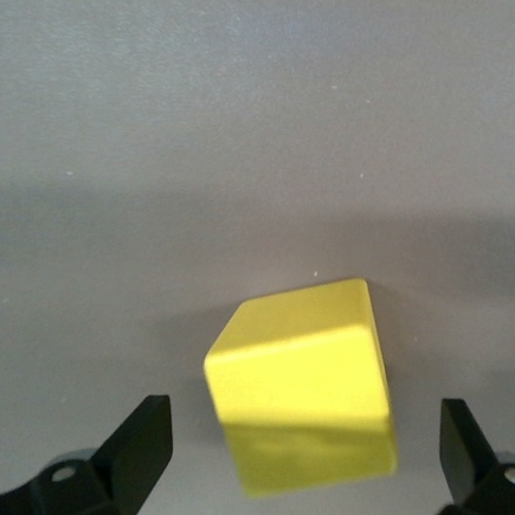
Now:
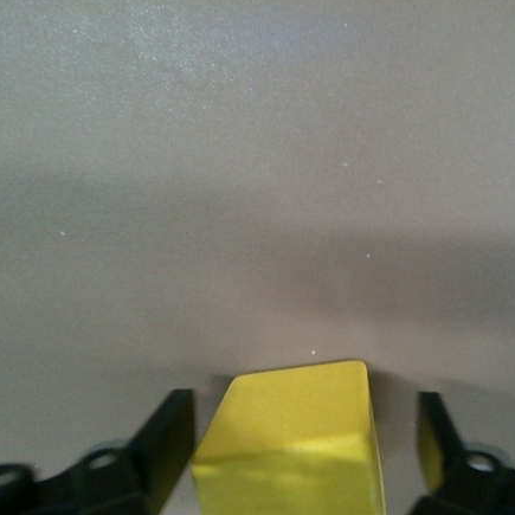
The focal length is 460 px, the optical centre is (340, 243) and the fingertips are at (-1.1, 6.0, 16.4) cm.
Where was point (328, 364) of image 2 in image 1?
[330, 283]
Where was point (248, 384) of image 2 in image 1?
[254, 306]
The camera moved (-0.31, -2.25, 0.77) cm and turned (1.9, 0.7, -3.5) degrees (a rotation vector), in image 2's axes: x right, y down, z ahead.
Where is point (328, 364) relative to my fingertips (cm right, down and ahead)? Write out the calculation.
In image 1: (330, 283)
Lens distortion: small
Without the rotation = (330, 283) rotated by (-1.9, -0.7, 3.5) degrees = (321, 298)
Shift in y = 298 − 364 = -66 px
Pixels from centre = 298 − 243 = 55 px
Depth = (focal length × move down − pixels from centre × move ahead) / shift = (460 × (-2.25) − 55 × 0.77) / (-66) = (-1035 − 42.35) / (-66) = -1077.35 / (-66) = 16.3 cm
Right of the camera = (x − centre x) × depth / focal length = (328 − 340) × 16.3 / 460 = -0.4 cm
Down from the camera = (y − centre y) × depth / focal length = (364 − 243) × 16.3 / 460 = 4.3 cm
From the fingertips = (right, down, depth) − fingertips = (-0.4, 4.3, 16.3) − (-1.1, 6.0, 16.4) = (0.7, -1.7, -0.1) cm
Between the fingers? maybe
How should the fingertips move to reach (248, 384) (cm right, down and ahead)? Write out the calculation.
In image 1: (254, 306)
Lens distortion: small
Without the rotation = (254, 306) rotated by (-1.9, -0.7, 3.5) degrees = (244, 316)
Shift in y = 316 − 384 = -68 px
Pixels from centre = 316 − 243 = 73 px
Depth = (focal length × move down − pixels from centre × move ahead) / shift = (460 × (-2.25) − 73 × 0.77) / (-68) = (-1035 − 56.21) / (-68) = -1091.21 / (-68) = 16.0 cm
Right of the camera = (x − centre x) × depth / focal length = (248 − 340) × 16.0 / 460 = -3.2 cm
Down from the camera = (y − centre y) × depth / focal length = (384 − 243) × 16.0 / 460 = 4.9 cm
From the fingertips = (right, down, depth) − fingertips = (-3.2, 4.9, 16.0) − (-1.1, 6.0, 16.4) = (-2.1, -1.1, -0.4) cm
Between the fingers? maybe
